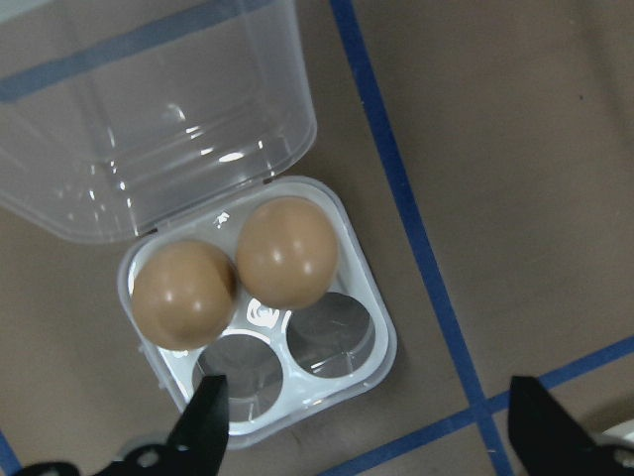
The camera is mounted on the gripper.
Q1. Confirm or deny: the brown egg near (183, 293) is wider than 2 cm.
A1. yes

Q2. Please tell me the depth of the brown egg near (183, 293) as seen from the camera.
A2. ~16.4 cm

